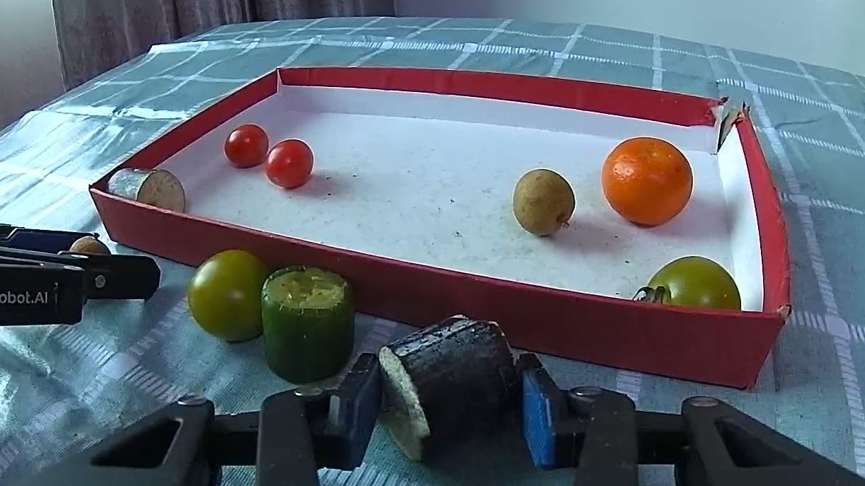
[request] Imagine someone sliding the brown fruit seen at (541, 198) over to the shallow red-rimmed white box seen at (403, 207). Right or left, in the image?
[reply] Left
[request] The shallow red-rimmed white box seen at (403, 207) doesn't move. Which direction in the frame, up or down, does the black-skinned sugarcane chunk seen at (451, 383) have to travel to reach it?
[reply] Up
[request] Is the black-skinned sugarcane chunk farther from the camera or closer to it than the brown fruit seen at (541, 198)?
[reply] Closer
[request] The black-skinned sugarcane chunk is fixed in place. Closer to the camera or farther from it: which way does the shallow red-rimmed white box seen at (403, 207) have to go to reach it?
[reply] Closer
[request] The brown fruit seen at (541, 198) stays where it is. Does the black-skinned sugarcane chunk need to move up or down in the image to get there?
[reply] Up
